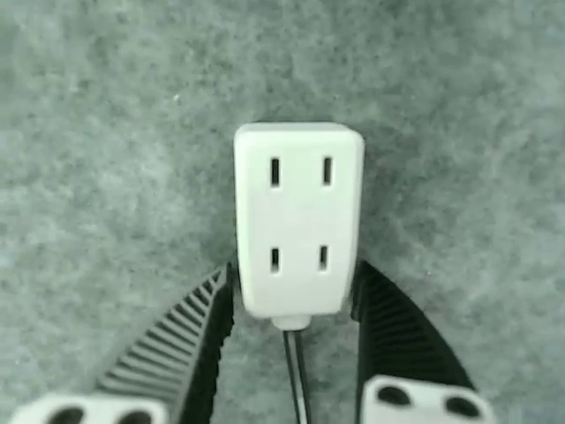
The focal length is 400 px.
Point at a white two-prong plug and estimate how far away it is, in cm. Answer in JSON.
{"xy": [298, 171], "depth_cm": 9.8}
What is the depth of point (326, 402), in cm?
14.5
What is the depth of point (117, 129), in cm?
11.0
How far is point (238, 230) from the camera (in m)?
0.103
